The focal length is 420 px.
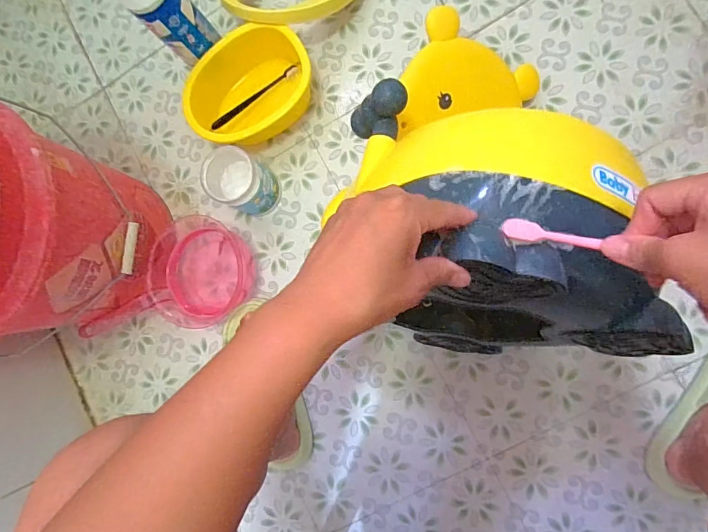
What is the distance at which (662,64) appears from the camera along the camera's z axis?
25.64 inches

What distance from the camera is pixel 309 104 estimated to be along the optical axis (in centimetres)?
73.2

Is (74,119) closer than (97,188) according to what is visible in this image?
No

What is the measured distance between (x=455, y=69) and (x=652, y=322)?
0.40m

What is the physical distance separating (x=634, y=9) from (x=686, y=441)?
0.65 m

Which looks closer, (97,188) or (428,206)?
(428,206)

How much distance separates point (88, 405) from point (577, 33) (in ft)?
3.46

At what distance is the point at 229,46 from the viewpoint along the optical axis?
66.5 cm

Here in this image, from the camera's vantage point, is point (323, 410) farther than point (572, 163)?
Yes

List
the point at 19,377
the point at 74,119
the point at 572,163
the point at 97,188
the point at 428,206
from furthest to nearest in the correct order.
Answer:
the point at 74,119
the point at 19,377
the point at 97,188
the point at 572,163
the point at 428,206

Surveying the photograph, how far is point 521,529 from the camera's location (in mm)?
646

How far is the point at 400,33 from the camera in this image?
0.71m

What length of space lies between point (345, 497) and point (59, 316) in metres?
0.51

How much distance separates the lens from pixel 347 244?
24.1 cm

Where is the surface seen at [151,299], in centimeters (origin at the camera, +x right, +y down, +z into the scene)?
(-32.9, 5.5, 68.4)

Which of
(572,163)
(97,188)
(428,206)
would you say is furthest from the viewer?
(97,188)

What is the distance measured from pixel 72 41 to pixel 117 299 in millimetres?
555

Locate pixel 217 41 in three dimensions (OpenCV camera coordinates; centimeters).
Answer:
(-21.8, -35.8, 67.2)

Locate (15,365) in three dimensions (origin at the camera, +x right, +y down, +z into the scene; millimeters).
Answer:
(-509, 149, 634)

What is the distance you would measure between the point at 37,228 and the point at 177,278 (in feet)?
0.90

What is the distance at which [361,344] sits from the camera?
0.70 m

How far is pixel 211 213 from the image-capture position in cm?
76.3

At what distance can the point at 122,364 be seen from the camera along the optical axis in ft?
2.56
